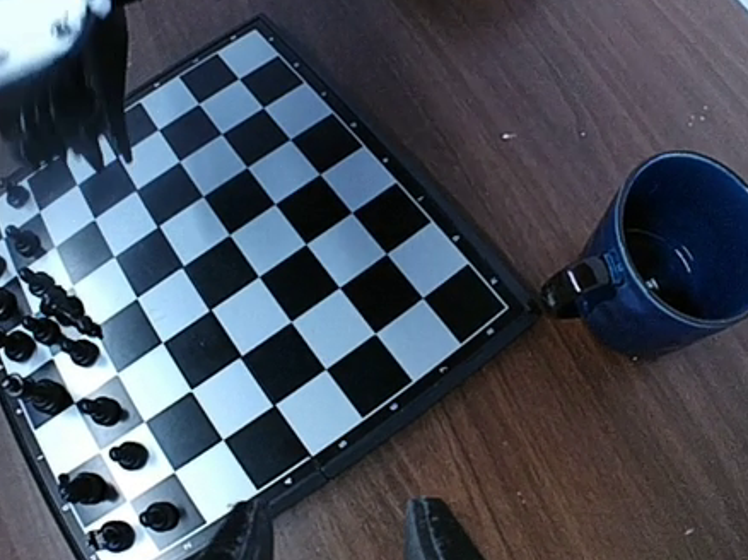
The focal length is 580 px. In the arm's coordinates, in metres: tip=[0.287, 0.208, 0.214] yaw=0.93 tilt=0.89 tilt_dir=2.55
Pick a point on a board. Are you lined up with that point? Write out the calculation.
Board: pixel (284, 289)
Spot straight below the gripper: (365, 506)
Error right in the image ≈ -0.040 m
Error up in the image ≈ 0.115 m
Image right, in the arm's axes = (cos(yaw), sin(yaw)) = (cos(0.93), sin(0.93)) = (0.598, 0.802)
Image up, in the arm's axes = (-sin(yaw), cos(yaw)) = (-0.802, 0.598)
Move = error right × image right + error up × image up = -0.040 × (0.598, 0.802) + 0.115 × (-0.802, 0.598) = (-0.116, 0.037) m
Target = tip + move = (0.287, 0.208) + (-0.116, 0.037) = (0.171, 0.245) m
Length of the move = √((-0.116)² + 0.037²) = 0.122 m
Lined up (within 0.02 m)? 0.122 ≥ 0.02, so no
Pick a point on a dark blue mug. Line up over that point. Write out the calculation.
Dark blue mug: pixel (672, 268)
Spot straight below the gripper: (365, 506)
Error right in the image ≈ 0.186 m
Error up in the image ≈ 0.114 m
Image right, in the arm's axes = (cos(yaw), sin(yaw)) = (cos(0.93), sin(0.93)) = (0.598, 0.802)
Image up, in the arm's axes = (-sin(yaw), cos(yaw)) = (-0.802, 0.598)
Move = error right × image right + error up × image up = 0.186 × (0.598, 0.802) + 0.114 × (-0.802, 0.598) = (0.020, 0.217) m
Target = tip + move = (0.287, 0.208) + (0.020, 0.217) = (0.307, 0.425) m
Length of the move = √(0.020² + 0.217²) = 0.218 m
Lined up already (within 0.02 m)? 0.218 ≥ 0.02, so no
